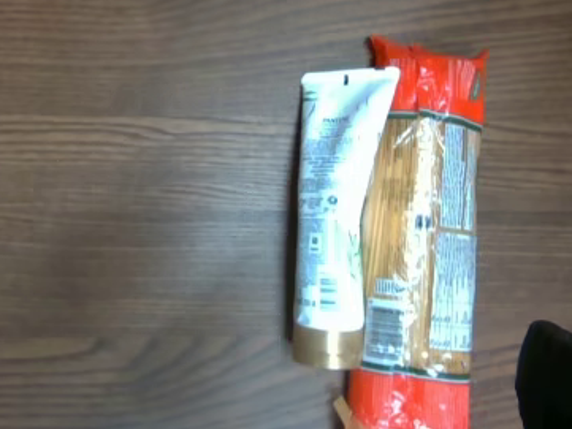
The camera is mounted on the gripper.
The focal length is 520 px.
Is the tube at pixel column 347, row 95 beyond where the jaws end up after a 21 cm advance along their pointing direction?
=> Yep.
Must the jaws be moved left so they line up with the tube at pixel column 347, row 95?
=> Nope.
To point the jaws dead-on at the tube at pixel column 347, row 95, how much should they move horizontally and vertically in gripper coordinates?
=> 7.8 cm right; 4.5 cm down.
